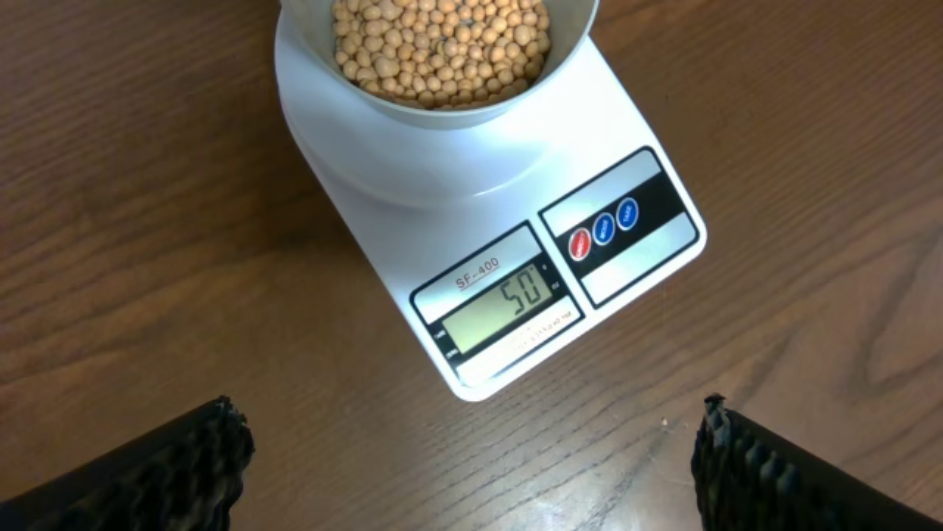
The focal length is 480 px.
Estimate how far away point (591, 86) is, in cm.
23.7
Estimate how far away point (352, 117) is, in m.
0.205
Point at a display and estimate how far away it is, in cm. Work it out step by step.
Pixel: (519, 294)
Opposite edges: (452, 337), (542, 279)
Size in the image = √((542 − 452)² + (337 − 279)²) = 107 px
Physical size ≈ 5.1 cm
Distance = focal length × physical size / size in the image = 480 × 5.1 / 107 = 22.9 cm
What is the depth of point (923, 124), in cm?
27.4
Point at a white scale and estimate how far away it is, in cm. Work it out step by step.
Pixel: (522, 216)
Opposite edges: (351, 229), (608, 68)
Size in the image = √((608 − 351)² + (229 − 68)²) = 303 px
Physical size ≈ 15.0 cm
Distance = focal length × physical size / size in the image = 480 × 15.0 / 303 = 23.8 cm
